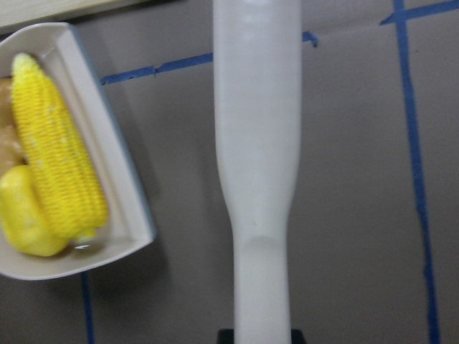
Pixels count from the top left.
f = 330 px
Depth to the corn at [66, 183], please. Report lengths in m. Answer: Around 0.326 m.
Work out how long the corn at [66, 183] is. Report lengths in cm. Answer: Around 20.1 cm.
